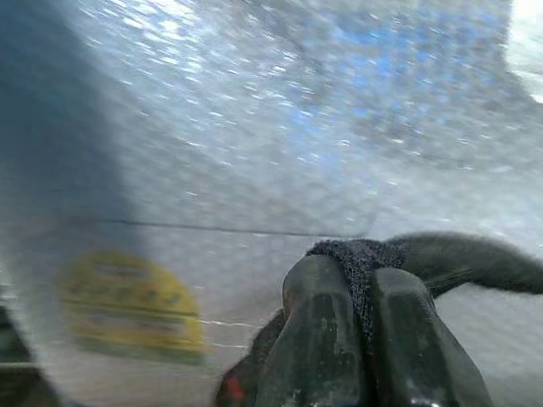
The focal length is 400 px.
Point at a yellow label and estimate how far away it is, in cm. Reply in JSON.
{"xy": [128, 301], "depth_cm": 21.8}
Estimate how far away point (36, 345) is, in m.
0.238
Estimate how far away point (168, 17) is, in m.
0.163
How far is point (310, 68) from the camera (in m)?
0.175
